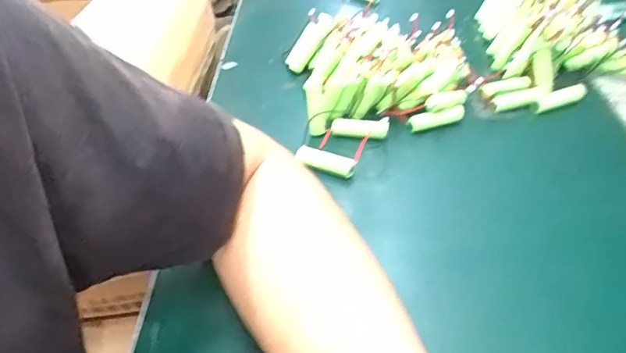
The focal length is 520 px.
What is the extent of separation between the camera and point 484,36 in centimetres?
63.5

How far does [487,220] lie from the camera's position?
1.316 feet

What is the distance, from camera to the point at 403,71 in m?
0.499

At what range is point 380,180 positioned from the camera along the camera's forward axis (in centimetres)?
42.7

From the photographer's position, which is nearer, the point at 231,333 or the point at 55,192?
the point at 55,192

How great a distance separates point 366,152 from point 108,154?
0.253 metres

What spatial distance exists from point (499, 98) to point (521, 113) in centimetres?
2.6

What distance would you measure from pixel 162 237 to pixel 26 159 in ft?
0.318

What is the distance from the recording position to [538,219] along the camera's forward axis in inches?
15.77

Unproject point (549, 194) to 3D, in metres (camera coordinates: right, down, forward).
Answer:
(0.188, 0.014, 0.412)

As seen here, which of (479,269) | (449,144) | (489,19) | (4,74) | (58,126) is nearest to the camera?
(4,74)

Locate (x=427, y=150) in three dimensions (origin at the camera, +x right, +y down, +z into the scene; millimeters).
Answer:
(101, -23, 459)

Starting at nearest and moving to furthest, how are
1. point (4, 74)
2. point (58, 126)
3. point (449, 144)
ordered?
point (4, 74), point (58, 126), point (449, 144)

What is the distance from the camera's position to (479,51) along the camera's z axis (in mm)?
625

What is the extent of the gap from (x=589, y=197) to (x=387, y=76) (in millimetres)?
196

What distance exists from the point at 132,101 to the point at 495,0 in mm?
538

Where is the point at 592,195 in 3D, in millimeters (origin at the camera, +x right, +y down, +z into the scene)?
(218, 15, 406)

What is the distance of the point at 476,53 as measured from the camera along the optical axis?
24.52 inches

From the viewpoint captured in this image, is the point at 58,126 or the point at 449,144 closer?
the point at 58,126

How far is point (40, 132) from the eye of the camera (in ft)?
0.687

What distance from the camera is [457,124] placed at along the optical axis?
48.9 cm

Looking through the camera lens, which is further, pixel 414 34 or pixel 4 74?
pixel 414 34

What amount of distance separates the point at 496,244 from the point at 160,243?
0.807ft
